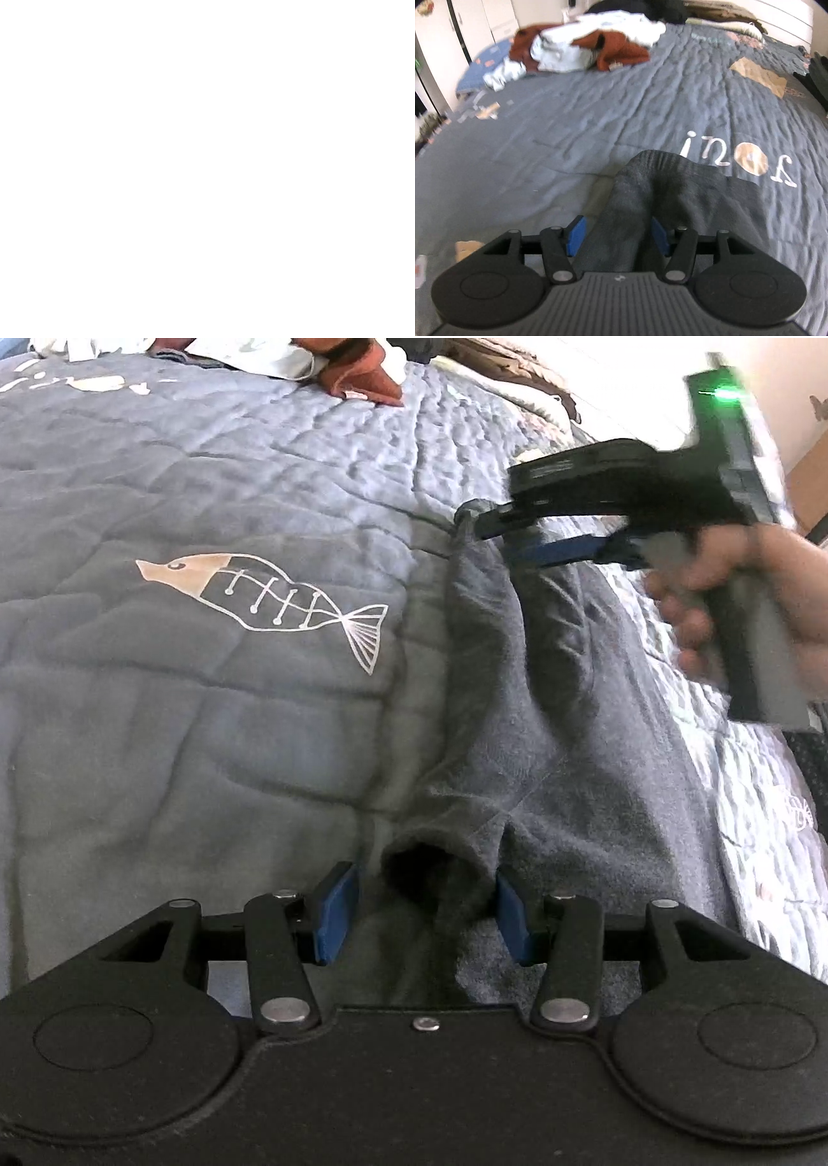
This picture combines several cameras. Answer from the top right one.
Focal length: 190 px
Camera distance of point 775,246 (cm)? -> about 14.7 centimetres
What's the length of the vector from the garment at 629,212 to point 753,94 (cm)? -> about 39.1 centimetres
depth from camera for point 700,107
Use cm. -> about 29.2 centimetres
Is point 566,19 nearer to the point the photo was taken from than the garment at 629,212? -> no
